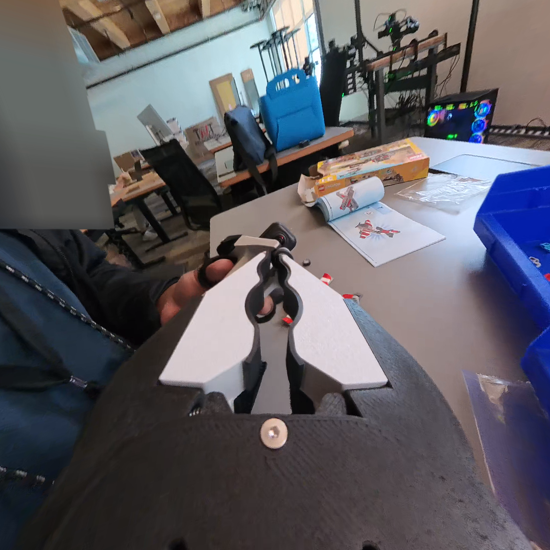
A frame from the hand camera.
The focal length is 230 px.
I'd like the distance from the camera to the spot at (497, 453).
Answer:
The depth is 18.2 centimetres.
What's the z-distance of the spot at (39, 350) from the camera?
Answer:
I'd say 21.5 centimetres.
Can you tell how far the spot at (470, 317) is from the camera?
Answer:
26.9 centimetres, roughly.
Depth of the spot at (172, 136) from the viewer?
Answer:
412.2 centimetres, roughly.
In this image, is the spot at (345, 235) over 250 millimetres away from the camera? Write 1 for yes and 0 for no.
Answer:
1
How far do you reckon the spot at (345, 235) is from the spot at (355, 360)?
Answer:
I'd say 43.1 centimetres.
